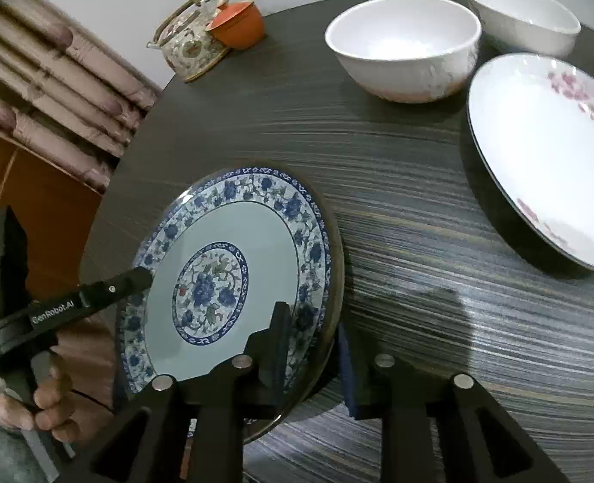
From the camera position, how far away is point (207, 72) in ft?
1.183

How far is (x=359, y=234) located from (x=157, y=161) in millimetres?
296

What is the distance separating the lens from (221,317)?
0.155m

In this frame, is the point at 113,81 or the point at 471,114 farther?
the point at 113,81

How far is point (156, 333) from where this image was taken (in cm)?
17.3

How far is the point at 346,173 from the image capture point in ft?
0.560

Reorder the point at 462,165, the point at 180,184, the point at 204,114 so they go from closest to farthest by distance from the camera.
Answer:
the point at 462,165, the point at 180,184, the point at 204,114

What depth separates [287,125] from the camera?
0.704 ft

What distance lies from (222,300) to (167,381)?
0.097m

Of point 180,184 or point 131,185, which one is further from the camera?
point 131,185

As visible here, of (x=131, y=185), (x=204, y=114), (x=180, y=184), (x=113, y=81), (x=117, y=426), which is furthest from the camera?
(x=113, y=81)

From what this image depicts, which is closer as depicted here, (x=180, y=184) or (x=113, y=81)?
(x=180, y=184)

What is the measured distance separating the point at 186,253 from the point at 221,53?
0.355 meters

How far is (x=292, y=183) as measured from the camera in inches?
5.80

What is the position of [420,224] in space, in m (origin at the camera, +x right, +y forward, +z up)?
(0.069, 0.138, 0.010)

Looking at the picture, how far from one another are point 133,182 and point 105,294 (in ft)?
0.818

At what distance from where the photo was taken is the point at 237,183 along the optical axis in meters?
0.175

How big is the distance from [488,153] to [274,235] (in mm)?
129

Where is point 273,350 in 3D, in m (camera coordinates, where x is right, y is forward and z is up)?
(-0.008, 0.083, -0.036)

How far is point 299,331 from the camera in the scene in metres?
0.118

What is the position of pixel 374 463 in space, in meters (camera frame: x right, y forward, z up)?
(0.041, 0.103, -0.122)

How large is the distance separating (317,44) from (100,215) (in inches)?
17.21

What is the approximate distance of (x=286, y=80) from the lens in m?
0.243
